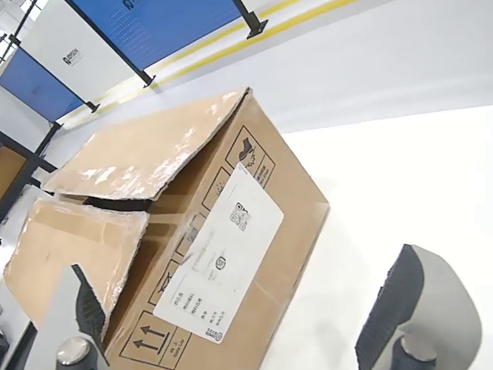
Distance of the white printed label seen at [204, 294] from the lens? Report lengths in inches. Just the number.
9.2
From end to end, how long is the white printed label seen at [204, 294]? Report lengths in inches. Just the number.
4.9
